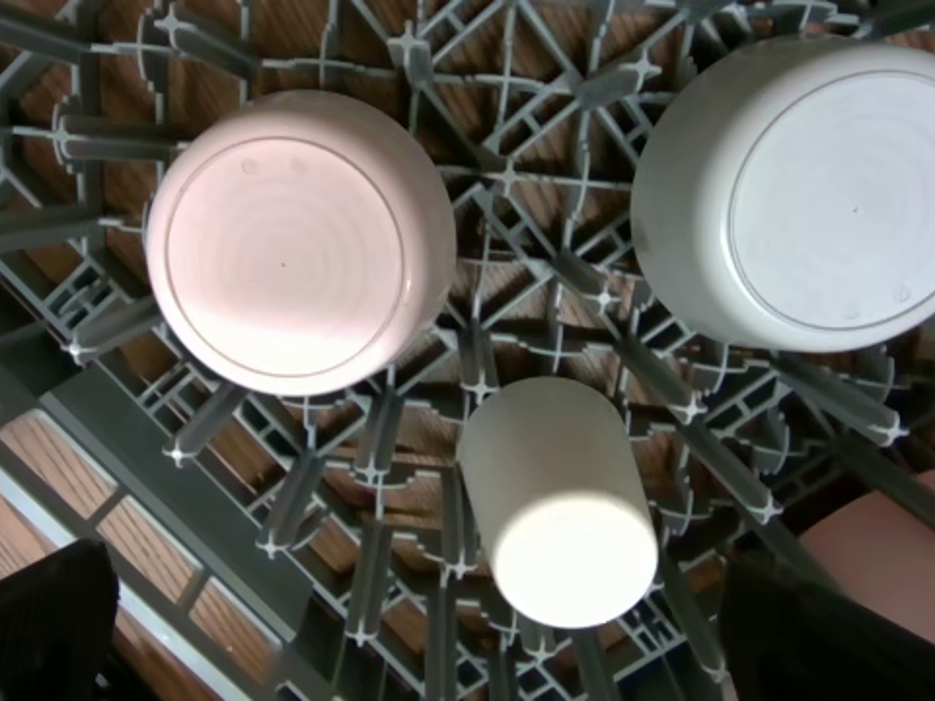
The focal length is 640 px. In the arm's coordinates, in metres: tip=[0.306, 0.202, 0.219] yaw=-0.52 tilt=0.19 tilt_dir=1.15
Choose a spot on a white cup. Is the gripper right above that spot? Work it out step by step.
White cup: at (556, 487)
Spot straight below the gripper: (427, 340)
Gap right in the image ~ 0.044 m
Gap up in the image ~ -0.041 m
Image right, in the arm's axes = (cos(yaw), sin(yaw)) = (cos(-0.52), sin(-0.52)) = (0.868, -0.497)
Image up, in the arm's axes = (-sin(yaw), cos(yaw)) = (0.497, 0.868)
Move = gap right * image right + gap up * image up = 0.044 * (0.868, -0.497) + (-0.041) * (0.497, 0.868) = (0.018, -0.057) m
New position = tip + move = (0.306, 0.202) + (0.018, -0.057) = (0.324, 0.145) m
Distance to move = sqrt(0.018**2 + (-0.057)**2) = 0.060 m
Lined up (within 0.02 m)? 0.060 >= 0.02, so no
